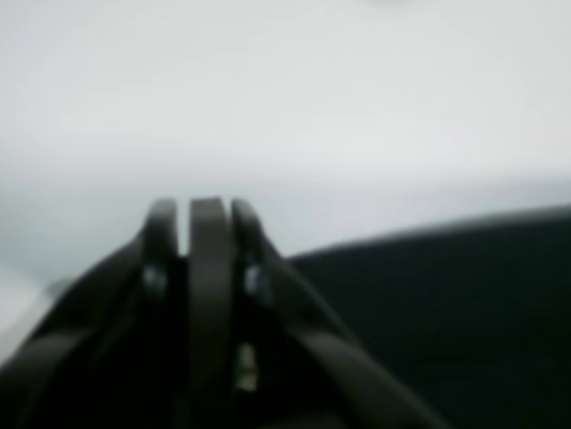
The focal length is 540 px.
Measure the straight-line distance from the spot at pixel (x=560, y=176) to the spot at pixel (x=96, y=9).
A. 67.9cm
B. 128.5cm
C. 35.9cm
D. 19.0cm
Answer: D
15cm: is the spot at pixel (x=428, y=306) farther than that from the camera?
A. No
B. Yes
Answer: B
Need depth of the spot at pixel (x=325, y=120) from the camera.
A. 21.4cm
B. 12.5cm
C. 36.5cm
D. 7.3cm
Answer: A
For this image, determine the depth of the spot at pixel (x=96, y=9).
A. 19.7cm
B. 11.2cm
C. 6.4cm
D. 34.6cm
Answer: A
